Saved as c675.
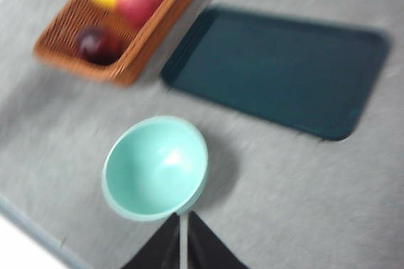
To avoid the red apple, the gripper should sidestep right.
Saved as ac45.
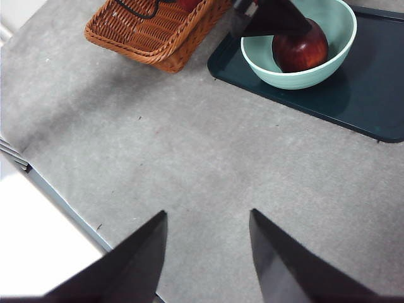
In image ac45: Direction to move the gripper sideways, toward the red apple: right.
